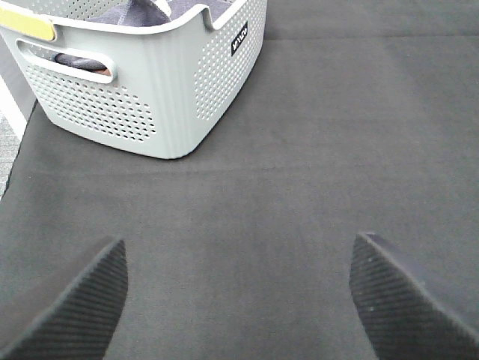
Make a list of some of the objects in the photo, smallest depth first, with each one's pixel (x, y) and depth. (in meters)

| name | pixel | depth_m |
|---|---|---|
| white plastic laundry basket | [169, 85] | 0.388 |
| gray cloth | [349, 118] | 0.547 |
| gray cloth | [135, 13] | 0.547 |

